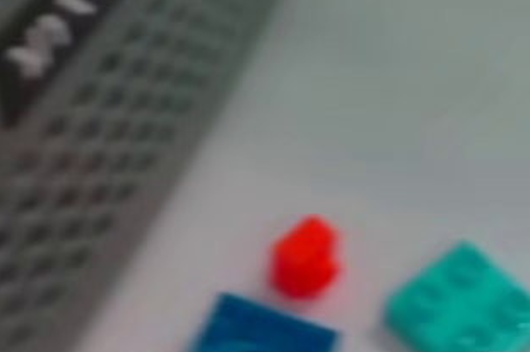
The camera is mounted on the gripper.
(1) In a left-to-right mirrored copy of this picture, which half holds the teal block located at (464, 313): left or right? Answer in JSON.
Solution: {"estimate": "left"}
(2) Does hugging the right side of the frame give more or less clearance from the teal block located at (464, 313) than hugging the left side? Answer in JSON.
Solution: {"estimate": "less"}
